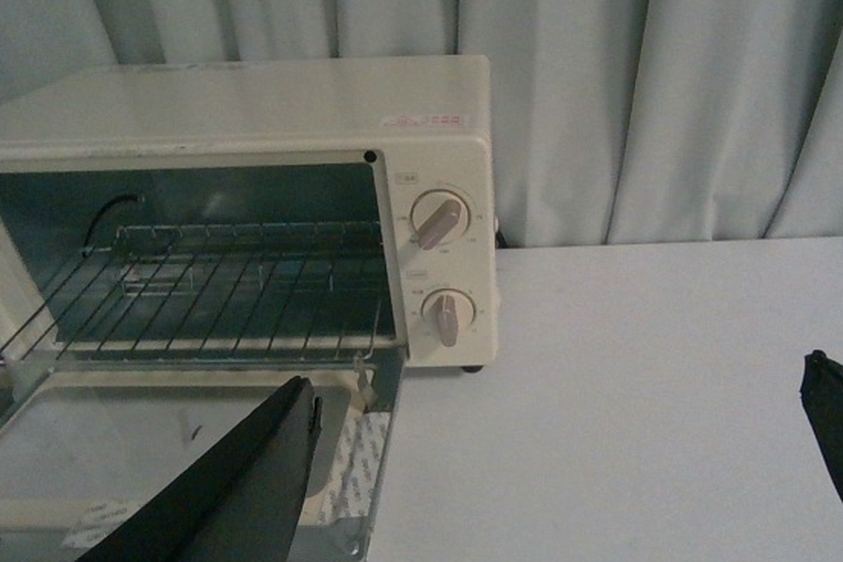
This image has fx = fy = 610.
tool tip to the oven near <440, 177>, distance please
(A) 50.4 cm
(B) 93.1 cm
(C) 27.3 cm
C
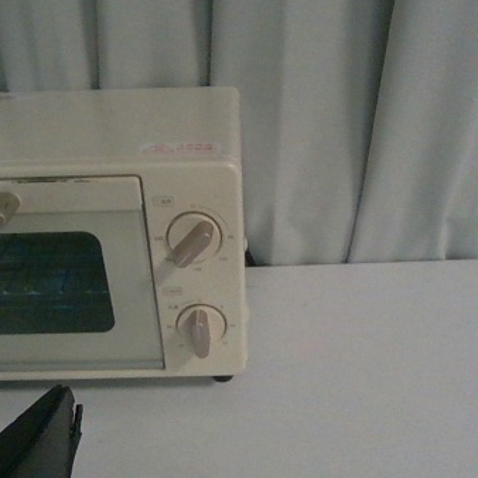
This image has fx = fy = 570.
tool tip to the pink label near <181, 147>, distance please
(A) 14.8 cm
(B) 21.0 cm
(C) 29.7 cm
C
